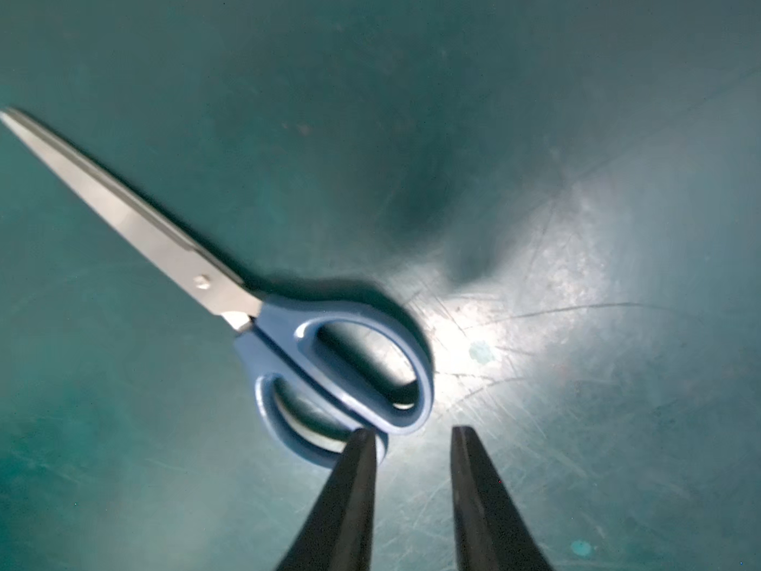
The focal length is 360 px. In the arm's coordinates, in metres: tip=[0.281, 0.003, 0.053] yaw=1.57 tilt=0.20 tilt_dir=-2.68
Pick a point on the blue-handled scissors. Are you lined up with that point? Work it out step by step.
Blue-handled scissors: pixel (278, 325)
Where the gripper would land: (404, 371)
Offset right in the image ≈ -0.044 m
Offset up in the image ≈ 0.016 m
Image right, in the arm's axes = (cos(yaw), sin(yaw)) = (cos(1.57), sin(1.57)) = (0.001, 1.000)
Image up, in the arm's axes = (-sin(yaw), cos(yaw)) = (-1.000, 0.001)
Move = offset right * image right + offset up * image up = -0.044 * (0.001, 1.000) + 0.016 * (-1.000, 0.001) = (-0.016, -0.044) m
Goal = tip + move = (0.281, 0.003) + (-0.016, -0.044) = (0.265, -0.041) m
Distance to move = sqrt((-0.016)^2 + (-0.044)^2) = 0.047 m
Lined up (within 0.02 m)? 0.047 >= 0.02, so no
